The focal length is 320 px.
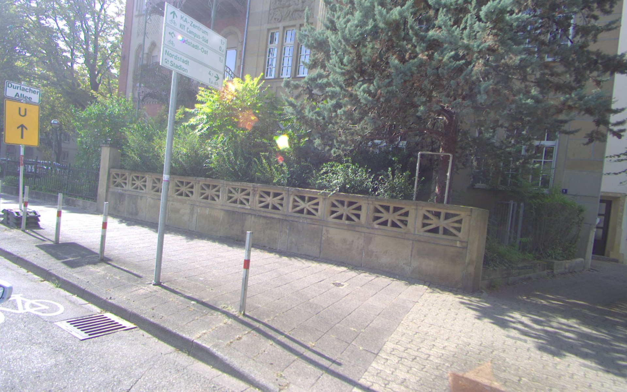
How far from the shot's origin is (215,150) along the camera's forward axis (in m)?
9.11

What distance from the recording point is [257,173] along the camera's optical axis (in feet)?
26.3

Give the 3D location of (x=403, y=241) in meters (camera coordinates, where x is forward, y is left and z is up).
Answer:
(6.06, -1.66, -0.67)

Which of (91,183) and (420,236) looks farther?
(91,183)

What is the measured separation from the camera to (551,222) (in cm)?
845

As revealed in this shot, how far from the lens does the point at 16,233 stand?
6.73 metres

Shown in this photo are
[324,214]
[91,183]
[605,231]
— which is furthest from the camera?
[605,231]

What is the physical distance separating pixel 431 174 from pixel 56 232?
31.3 feet

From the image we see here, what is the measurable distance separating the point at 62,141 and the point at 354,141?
206ft

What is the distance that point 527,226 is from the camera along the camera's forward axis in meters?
9.27

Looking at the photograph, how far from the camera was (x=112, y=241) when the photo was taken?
262 inches

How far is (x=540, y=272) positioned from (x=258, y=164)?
7.09 m

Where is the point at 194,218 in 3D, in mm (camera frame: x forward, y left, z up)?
(8369, 3121, -346)

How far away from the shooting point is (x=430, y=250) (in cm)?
582

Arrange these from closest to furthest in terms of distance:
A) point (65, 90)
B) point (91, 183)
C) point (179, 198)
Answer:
point (179, 198)
point (91, 183)
point (65, 90)

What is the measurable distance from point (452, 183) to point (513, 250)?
101 inches

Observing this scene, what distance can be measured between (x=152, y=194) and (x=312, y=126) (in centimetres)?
547

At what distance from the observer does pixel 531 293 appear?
601 centimetres

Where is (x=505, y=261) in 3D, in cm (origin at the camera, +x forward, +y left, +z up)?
(665, -393, -114)

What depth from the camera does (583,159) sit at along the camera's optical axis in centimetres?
969

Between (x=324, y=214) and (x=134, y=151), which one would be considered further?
(x=134, y=151)

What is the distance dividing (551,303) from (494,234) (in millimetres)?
3357

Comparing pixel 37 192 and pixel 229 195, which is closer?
pixel 229 195
